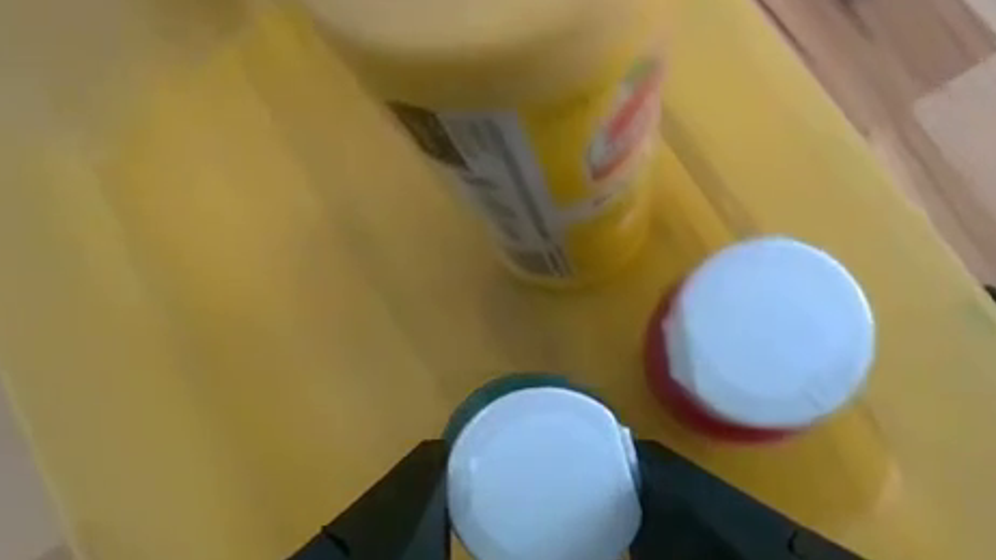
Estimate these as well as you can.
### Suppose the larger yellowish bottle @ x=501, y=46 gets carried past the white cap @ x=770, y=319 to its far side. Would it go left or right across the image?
Right.

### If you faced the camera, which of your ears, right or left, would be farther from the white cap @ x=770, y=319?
Right.

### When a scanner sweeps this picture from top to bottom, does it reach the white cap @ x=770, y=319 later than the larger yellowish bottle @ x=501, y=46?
Yes.

